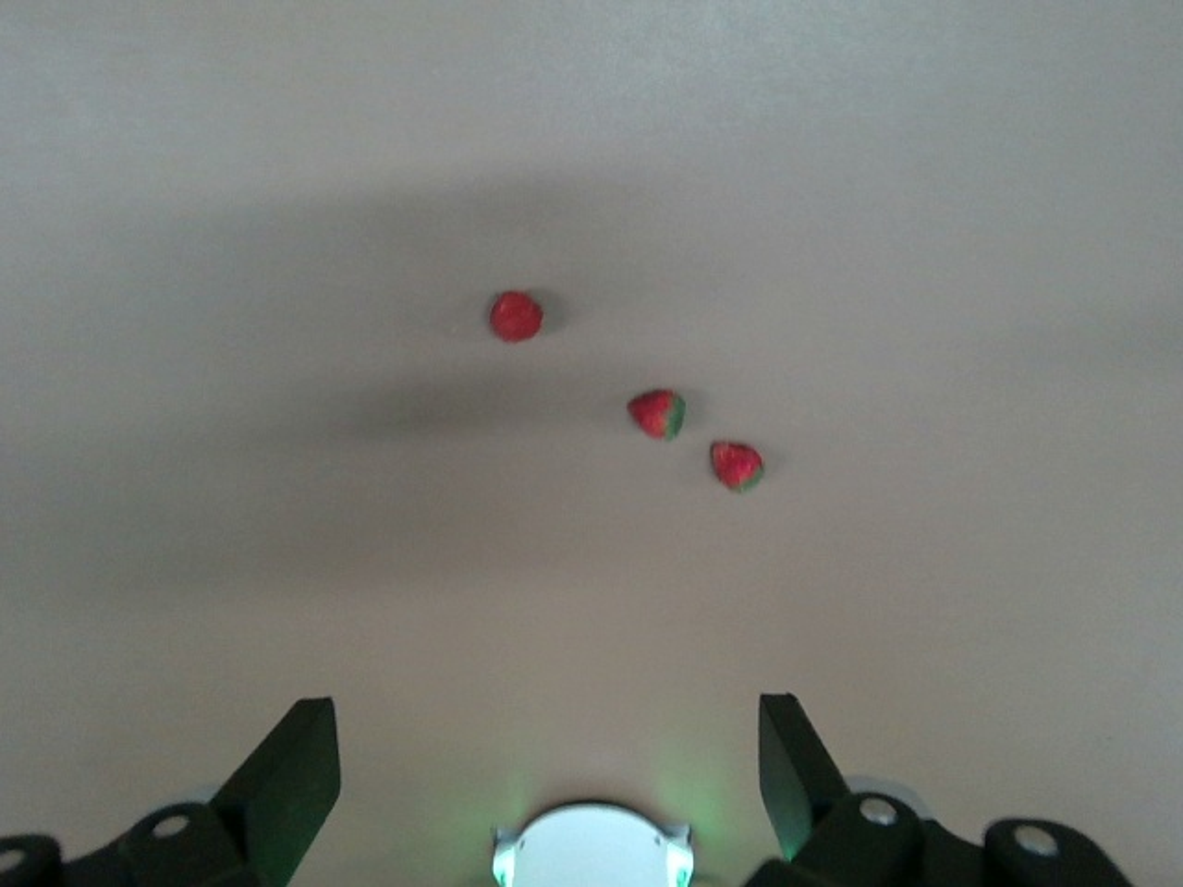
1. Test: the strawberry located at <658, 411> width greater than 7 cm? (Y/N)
N
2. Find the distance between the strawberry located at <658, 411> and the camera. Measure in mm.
about 464 mm
